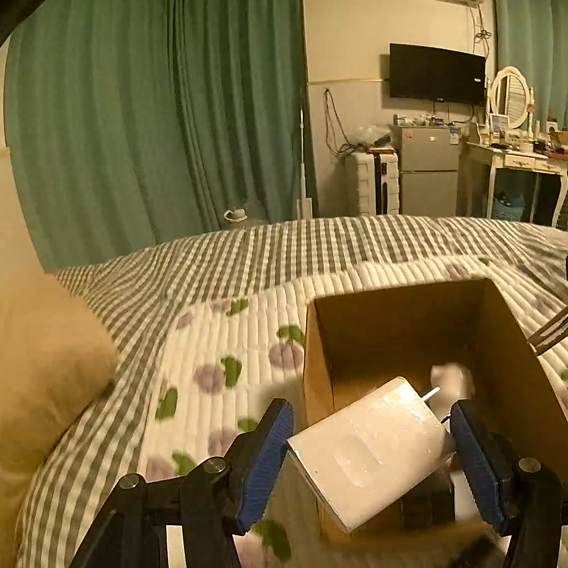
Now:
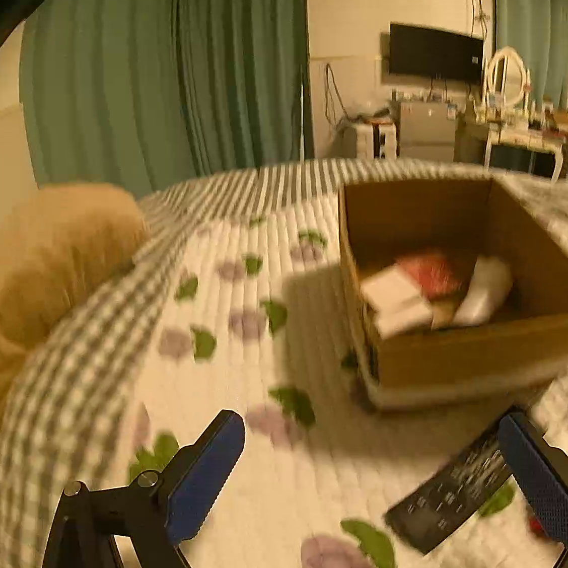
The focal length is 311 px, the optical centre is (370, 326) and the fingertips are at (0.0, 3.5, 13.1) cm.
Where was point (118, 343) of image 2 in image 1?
[107, 481]
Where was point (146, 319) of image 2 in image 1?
[130, 450]
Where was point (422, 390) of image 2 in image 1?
[385, 540]
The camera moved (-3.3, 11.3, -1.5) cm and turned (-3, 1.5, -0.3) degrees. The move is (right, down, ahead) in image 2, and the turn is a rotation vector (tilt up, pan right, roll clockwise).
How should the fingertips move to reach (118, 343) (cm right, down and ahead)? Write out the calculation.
In image 1: (107, 481)
Lens distortion: too large to triangulate
Estimated depth ≈ 18.9 cm
Right of the camera ≈ -20.4 cm
Down from the camera ≈ 1.4 cm
From the fingertips = (right, down, depth) − fingertips = (-20.4, 1.4, 18.9) − (0.0, 3.5, 13.1) = (-20.4, -2.1, 5.8) cm
Is that point where the fingertips would close? no
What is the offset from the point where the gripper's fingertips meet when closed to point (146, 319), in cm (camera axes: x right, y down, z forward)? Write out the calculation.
In image 1: (130, 450)
Lens distortion: too large to triangulate
Estimated depth ≈ 22.9 cm
Right of the camera ≈ -20.3 cm
Down from the camera ≈ -0.6 cm
From the fingertips = (right, down, depth) − fingertips = (-20.3, -0.6, 22.9) − (0.0, 3.5, 13.1) = (-20.3, -4.1, 9.8) cm
Is that point where the fingertips would close? no
